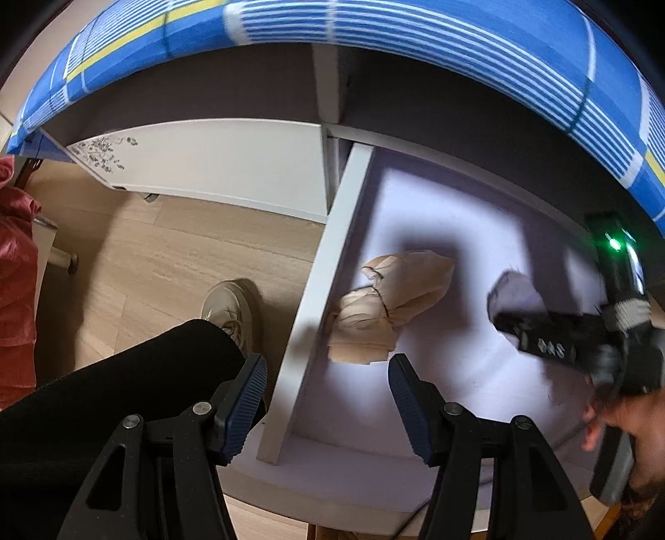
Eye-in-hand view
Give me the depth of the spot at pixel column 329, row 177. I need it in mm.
Close to 236 mm.
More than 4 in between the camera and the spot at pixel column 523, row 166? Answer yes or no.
Yes.
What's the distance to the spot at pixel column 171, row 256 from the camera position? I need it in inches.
The spot at pixel column 171, row 256 sits about 17.7 in away.
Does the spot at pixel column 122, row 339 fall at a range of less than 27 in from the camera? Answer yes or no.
Yes.
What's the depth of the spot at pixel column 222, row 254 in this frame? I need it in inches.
Roughly 17.5 in from the viewpoint.
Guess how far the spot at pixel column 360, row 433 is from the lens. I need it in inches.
Close to 8.5 in.
